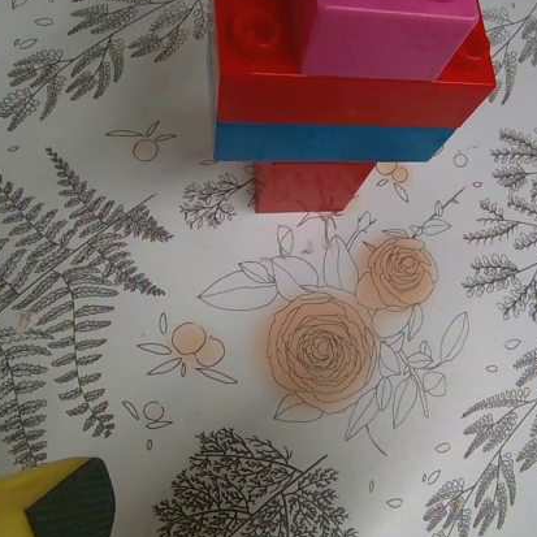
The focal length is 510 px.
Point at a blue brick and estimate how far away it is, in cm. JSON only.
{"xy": [241, 143], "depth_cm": 12.8}
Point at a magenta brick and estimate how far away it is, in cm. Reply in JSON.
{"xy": [382, 30], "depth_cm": 9.5}
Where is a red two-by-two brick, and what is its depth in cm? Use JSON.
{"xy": [263, 89], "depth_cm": 10.8}
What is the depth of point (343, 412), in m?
0.17
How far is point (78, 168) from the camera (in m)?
0.17
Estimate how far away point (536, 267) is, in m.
0.20
